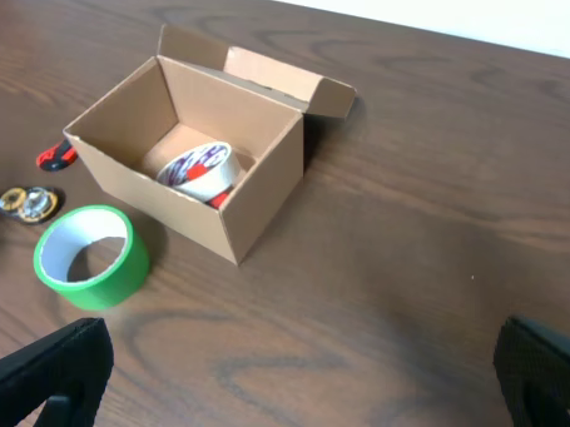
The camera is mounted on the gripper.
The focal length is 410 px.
Relative to the green tape roll, is the camera's pointing error a leftward one?
=> no
Which way does the green tape roll travel if it's shoved inward, toward the photo's middle, left or right?
=> right
